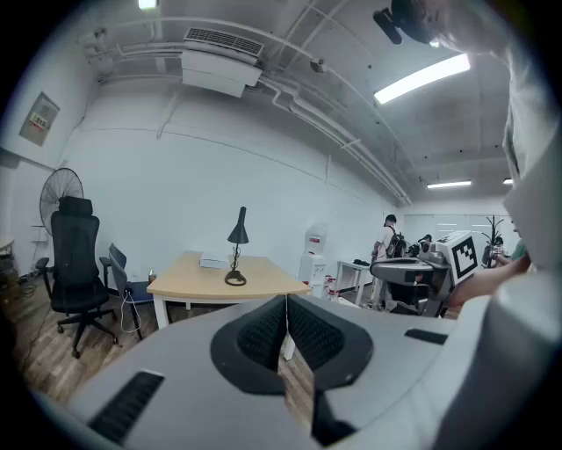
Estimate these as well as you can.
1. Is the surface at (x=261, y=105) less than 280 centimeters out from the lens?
Yes
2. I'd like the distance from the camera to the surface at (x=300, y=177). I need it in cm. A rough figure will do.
205 centimeters
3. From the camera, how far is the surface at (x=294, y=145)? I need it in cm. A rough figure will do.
199 centimeters
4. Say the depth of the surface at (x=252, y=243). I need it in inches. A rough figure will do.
68 inches
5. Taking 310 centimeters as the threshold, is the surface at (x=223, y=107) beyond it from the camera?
No
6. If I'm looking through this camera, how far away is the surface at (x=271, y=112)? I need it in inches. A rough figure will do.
70 inches
